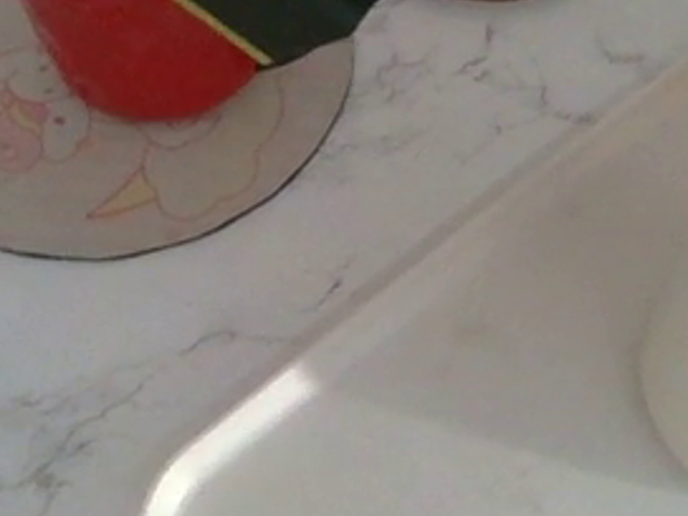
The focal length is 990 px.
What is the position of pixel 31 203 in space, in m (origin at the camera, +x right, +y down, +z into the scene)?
(-0.106, -0.018, 0.341)

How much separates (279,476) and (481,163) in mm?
131

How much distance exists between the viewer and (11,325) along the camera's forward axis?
32.0cm

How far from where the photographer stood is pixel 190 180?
34.3 centimetres

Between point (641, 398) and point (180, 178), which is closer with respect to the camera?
point (641, 398)

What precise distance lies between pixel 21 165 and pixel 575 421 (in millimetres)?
206

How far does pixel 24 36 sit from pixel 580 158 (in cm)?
21.3

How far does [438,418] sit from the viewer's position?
297 mm

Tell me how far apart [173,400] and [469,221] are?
0.369 feet

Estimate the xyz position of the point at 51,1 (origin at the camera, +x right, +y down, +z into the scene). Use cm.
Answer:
(-8.8, -7.8, 30.3)

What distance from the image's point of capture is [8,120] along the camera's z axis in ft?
1.18

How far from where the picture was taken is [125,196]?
341 millimetres

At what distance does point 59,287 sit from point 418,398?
0.12m

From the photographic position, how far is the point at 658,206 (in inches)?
13.04

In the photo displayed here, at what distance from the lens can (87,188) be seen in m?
0.34

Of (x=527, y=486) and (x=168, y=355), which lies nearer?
(x=527, y=486)

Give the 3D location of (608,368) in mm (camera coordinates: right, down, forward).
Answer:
(82, 34, 303)

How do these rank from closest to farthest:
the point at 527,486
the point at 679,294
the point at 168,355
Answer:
the point at 679,294
the point at 527,486
the point at 168,355

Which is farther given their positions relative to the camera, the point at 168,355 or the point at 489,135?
the point at 489,135

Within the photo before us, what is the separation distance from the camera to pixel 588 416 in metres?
0.29

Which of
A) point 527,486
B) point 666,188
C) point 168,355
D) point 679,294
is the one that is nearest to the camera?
point 679,294

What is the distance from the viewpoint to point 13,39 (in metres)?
0.38

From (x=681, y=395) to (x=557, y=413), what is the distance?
42mm
